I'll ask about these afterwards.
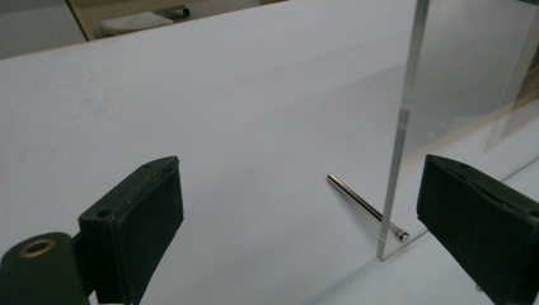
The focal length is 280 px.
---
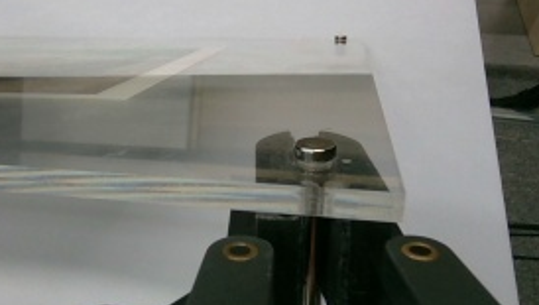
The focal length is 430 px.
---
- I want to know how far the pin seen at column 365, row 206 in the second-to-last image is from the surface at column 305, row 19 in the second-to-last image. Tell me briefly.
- About 33.9cm apart.
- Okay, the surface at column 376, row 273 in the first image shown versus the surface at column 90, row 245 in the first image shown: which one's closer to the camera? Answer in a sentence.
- The nearer one is the surface at column 90, row 245 in the first image shown.
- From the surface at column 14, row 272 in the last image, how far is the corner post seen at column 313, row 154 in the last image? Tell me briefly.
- 15.6cm or so.
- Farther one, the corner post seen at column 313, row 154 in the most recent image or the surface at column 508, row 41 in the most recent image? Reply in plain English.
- Probably the surface at column 508, row 41 in the most recent image.
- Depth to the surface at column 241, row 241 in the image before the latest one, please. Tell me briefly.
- Approximately 18.0cm.
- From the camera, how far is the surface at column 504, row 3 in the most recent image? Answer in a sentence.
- The surface at column 504, row 3 in the most recent image sits about 167.0cm away.
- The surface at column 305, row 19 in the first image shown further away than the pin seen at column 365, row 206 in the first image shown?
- Yes
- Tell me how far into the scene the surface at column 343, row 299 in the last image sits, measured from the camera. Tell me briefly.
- 7.7cm, roughly.
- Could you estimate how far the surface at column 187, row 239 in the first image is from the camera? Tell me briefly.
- Roughly 18.2cm.
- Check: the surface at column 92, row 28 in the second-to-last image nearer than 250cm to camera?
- Yes
